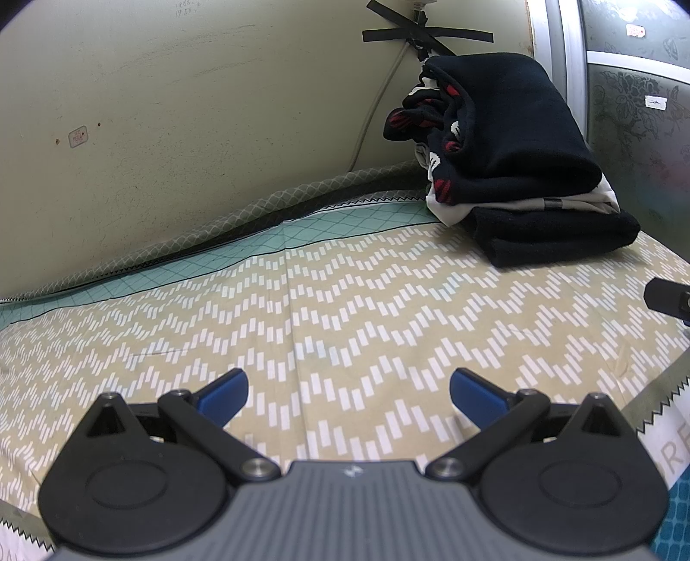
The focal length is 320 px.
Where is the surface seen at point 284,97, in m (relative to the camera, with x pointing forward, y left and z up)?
(0.360, 0.085, 0.256)

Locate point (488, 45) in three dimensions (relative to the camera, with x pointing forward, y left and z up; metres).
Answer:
(0.359, -0.217, 0.390)

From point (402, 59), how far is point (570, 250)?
333mm

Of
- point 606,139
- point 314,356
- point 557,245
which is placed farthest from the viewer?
point 606,139

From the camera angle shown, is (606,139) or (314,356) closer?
(314,356)

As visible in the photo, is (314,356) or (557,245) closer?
(314,356)

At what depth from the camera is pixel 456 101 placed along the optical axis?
264mm

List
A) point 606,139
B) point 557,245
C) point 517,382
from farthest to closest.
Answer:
point 606,139 > point 557,245 > point 517,382

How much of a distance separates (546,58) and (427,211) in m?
0.373

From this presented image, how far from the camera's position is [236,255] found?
34.3cm

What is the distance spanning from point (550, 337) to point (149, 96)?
1.683 feet

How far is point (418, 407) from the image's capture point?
0.524ft

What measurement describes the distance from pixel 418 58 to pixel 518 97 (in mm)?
197

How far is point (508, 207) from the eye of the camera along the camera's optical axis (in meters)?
0.248

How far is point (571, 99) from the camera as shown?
1.159 ft

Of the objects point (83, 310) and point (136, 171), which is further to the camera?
point (136, 171)

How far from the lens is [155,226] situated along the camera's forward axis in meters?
0.409

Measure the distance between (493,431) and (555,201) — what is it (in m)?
0.259

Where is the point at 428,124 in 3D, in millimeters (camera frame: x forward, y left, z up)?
(288, -79, 172)

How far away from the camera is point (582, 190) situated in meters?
0.236

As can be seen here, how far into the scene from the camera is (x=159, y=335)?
0.240 metres

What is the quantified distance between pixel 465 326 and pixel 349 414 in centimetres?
9.8

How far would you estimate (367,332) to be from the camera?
0.702ft
